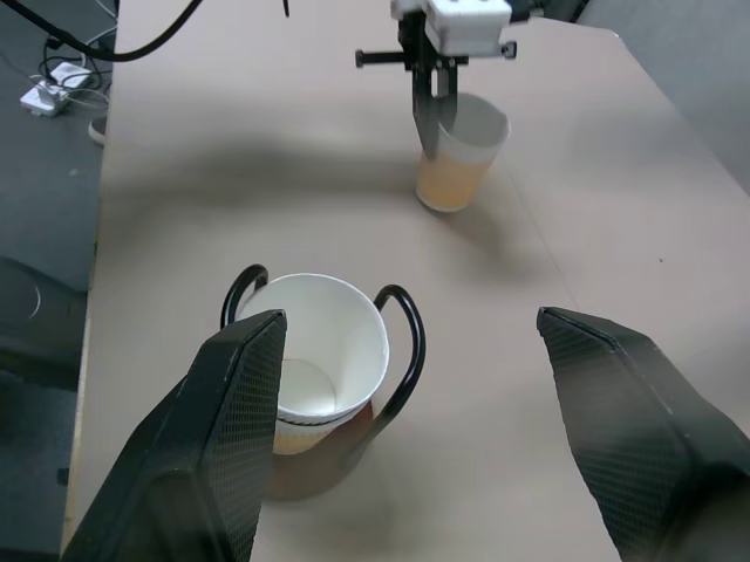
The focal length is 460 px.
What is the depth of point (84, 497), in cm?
24.9
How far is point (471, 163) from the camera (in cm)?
37.4
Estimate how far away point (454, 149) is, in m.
0.365
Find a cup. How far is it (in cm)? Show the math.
Position in the image: (454, 163)
Edge pixels: (427, 206), (487, 100)
Size in the image = sqrt((487 - 427)^2 + (206 - 100)^2) = 122 px
Actual size: about 10.4 cm
Depth = focal length * actual size / size in the image = 460 * 10.4 / 122 = 39.2 cm
